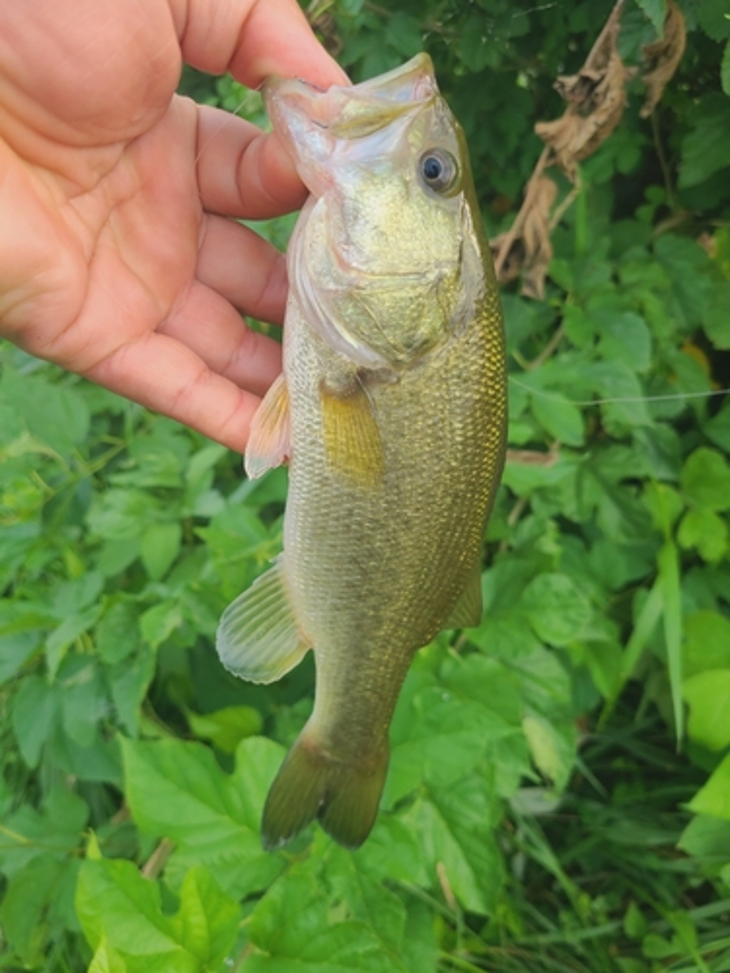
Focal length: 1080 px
The distance between the camera and the point at 127,209 comes out to 0.439 m.
The green leaf near 205,806 is at a depth of 0.399 m.
The point at 71,353 sits 0.432 m from the camera.
The point at 34,314 is at a depth of 0.418 m.
